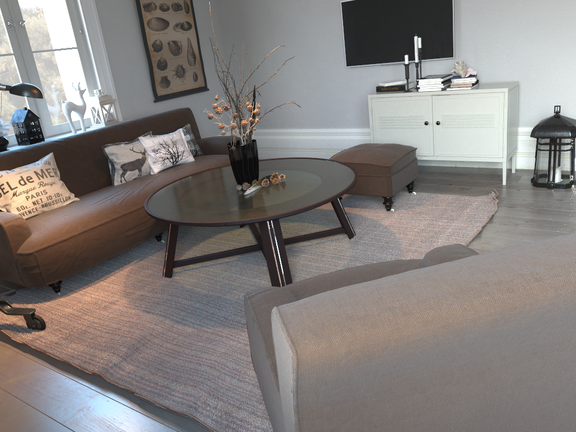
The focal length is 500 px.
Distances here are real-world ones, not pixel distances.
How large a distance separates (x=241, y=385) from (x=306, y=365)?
118 cm

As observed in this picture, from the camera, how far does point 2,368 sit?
2.38 metres

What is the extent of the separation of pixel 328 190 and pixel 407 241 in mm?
722

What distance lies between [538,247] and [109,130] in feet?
11.6

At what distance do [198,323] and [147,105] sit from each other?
3083 mm

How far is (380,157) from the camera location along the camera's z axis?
358 centimetres

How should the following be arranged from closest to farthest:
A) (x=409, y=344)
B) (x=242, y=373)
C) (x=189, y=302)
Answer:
(x=409, y=344)
(x=242, y=373)
(x=189, y=302)

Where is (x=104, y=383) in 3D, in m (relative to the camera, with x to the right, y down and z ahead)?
(-0.79, 0.74, 2.16)

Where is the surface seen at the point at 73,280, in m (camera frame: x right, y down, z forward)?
(-1.38, 0.44, 3.22)

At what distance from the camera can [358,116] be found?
5.06 meters

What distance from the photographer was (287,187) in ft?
9.63

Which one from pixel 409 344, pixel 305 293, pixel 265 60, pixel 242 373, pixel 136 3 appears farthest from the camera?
pixel 265 60

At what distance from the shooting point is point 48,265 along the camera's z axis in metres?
2.87

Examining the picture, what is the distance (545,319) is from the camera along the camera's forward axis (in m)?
1.03

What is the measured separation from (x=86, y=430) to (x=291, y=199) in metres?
1.43

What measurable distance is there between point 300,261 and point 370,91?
8.10 ft

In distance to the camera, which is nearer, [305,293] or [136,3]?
[305,293]

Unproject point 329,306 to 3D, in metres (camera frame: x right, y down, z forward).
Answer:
(0.08, 0.19, 0.99)

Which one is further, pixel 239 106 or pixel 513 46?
pixel 513 46

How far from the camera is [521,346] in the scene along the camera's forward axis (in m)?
1.08

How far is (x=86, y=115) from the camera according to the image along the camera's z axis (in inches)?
176

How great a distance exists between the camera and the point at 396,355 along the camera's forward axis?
0.96 m

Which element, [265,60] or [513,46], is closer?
[513,46]
